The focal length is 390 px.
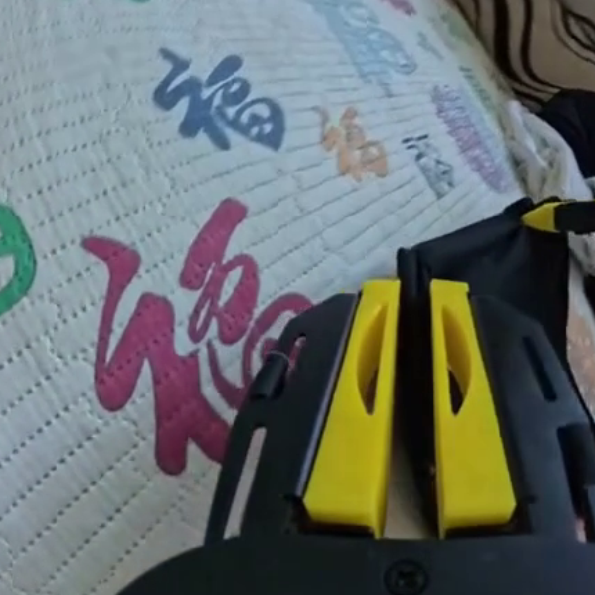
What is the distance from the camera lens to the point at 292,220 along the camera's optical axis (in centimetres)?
26.3

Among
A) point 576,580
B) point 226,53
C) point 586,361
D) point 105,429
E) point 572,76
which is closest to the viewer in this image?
point 576,580

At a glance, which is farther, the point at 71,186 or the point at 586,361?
the point at 586,361

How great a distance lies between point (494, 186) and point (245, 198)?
1.274 feet

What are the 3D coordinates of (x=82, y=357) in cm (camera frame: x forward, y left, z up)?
(17.4, 10.3, -2.8)

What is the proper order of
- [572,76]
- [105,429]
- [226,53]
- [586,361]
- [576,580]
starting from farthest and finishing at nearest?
[572,76] > [586,361] > [226,53] > [105,429] > [576,580]

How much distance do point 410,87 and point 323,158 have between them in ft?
0.761

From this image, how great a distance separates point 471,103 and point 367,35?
0.235 metres

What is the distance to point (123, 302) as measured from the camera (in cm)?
19.2

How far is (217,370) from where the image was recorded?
0.206 m

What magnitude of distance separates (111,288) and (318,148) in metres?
0.190

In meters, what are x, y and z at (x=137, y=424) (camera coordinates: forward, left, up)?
(0.177, 0.078, -0.059)

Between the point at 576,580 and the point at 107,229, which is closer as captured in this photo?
the point at 576,580

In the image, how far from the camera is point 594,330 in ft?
1.768

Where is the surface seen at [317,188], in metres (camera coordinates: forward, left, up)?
(0.283, -0.013, 0.080)

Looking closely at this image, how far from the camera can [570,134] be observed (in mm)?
574

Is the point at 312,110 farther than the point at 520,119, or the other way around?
the point at 520,119

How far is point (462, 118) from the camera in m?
0.493

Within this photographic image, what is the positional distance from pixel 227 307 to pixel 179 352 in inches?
1.47

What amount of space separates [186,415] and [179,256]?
8.3 centimetres

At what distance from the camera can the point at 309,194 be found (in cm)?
27.7

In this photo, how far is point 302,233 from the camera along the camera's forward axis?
26.4cm

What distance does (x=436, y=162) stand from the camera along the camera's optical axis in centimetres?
39.6
